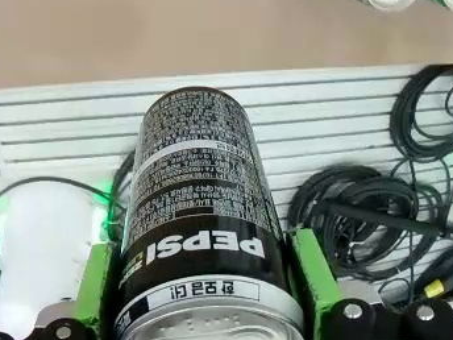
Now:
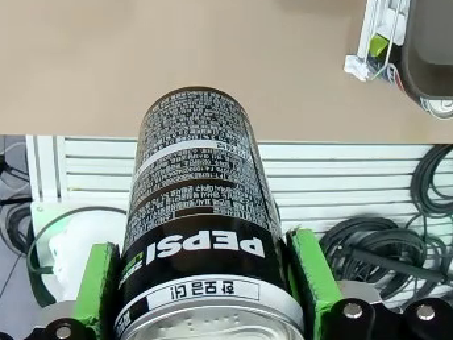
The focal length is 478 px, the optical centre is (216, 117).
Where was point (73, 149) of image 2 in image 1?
[4, 115]
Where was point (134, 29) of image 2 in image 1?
out of view
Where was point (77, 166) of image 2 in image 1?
[12, 134]
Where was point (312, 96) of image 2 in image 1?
[242, 17]
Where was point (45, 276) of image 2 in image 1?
out of view
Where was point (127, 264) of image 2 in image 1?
on the gripper
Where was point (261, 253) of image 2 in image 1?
on the gripper
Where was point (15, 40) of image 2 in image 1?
out of view
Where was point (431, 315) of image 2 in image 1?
on the gripper
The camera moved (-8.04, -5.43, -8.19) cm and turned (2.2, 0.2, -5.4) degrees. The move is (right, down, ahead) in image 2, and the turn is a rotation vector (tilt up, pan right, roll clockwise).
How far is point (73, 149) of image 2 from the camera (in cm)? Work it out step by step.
Match in image 1: (4, 115)
Lens distortion: too large to triangulate
Depth ≈ 70.7 cm
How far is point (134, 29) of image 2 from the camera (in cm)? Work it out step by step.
Match in image 1: out of view, so can't triangulate
Depth ≈ 49.7 cm
